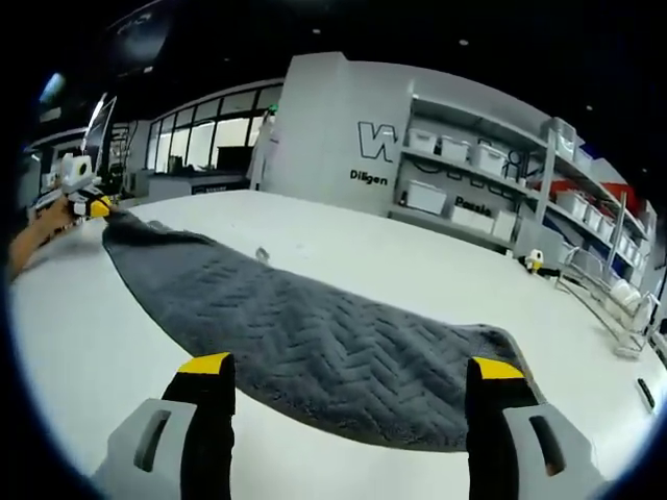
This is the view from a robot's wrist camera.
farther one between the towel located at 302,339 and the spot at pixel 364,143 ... spot at pixel 364,143
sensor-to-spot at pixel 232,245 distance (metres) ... 0.372
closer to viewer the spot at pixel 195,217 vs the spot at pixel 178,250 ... spot at pixel 178,250
